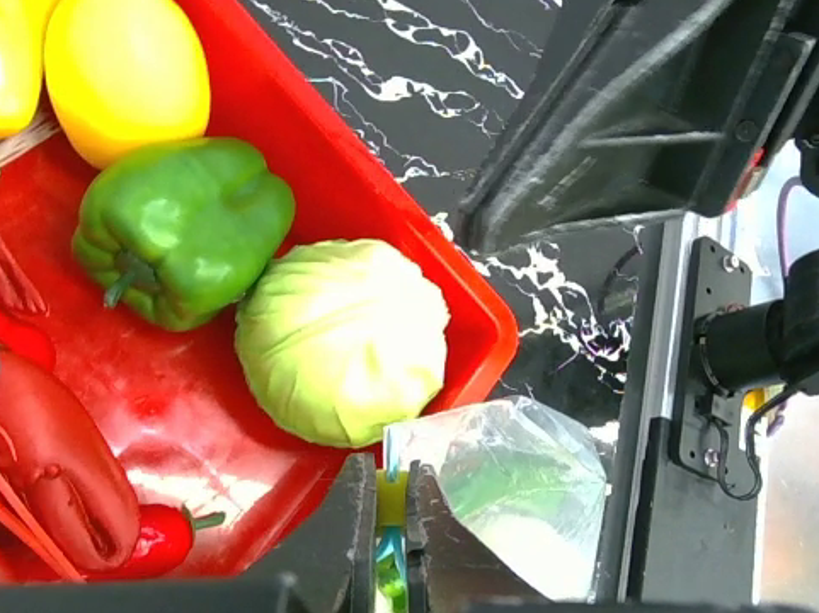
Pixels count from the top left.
The real width of the green pepper at (x=186, y=222) is roughly 9.2 centimetres.
Between the red basket and the green pepper at (x=186, y=222), the nearer to the camera turns out to be the green pepper.
